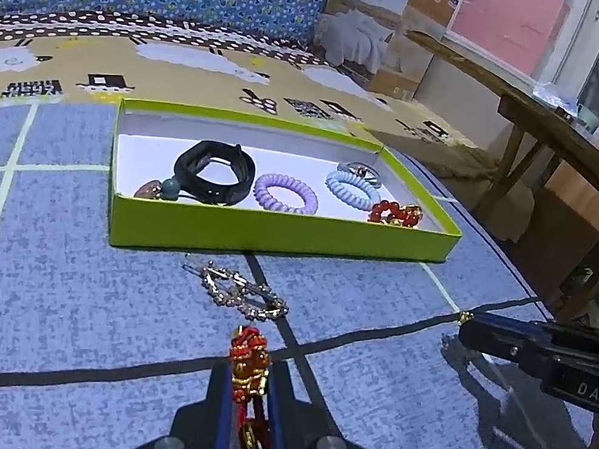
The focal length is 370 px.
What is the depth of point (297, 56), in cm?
122.3
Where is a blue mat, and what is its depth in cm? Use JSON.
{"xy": [70, 297], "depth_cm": 16.9}
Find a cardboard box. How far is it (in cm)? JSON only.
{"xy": [393, 33], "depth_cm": 101.1}
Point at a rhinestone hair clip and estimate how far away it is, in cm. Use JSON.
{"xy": [244, 293], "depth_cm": 20.6}
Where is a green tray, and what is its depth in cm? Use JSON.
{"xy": [283, 239], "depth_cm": 23.0}
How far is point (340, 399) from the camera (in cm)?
17.3
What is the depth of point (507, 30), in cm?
92.3
